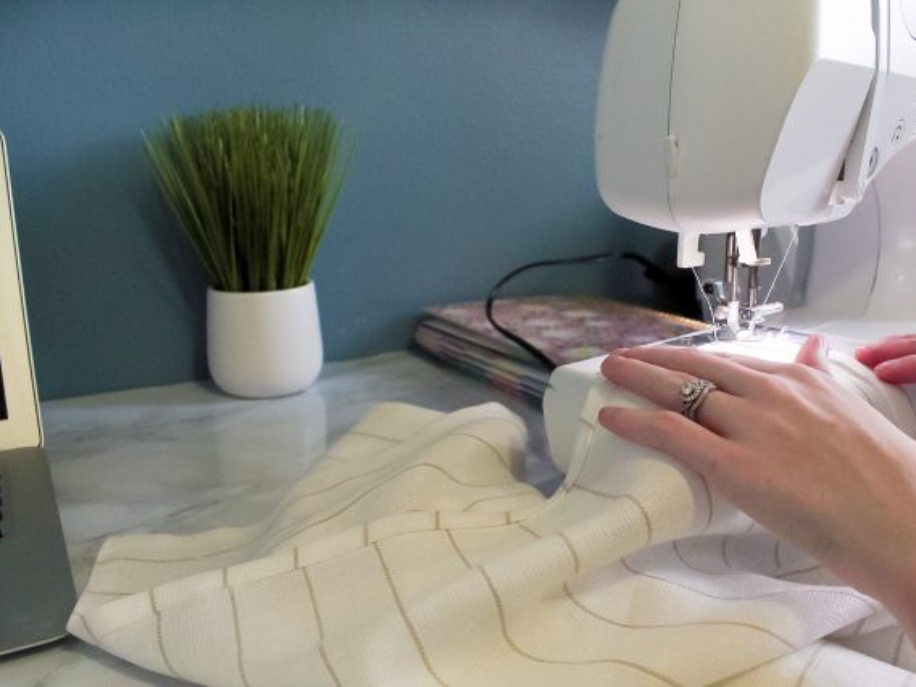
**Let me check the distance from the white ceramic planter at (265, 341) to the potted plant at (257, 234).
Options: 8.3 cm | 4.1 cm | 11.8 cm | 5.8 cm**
8.3 cm

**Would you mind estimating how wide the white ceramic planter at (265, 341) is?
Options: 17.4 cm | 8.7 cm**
8.7 cm

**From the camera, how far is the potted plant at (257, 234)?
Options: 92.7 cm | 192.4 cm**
92.7 cm

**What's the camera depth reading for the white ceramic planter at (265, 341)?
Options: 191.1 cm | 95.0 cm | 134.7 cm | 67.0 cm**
95.0 cm

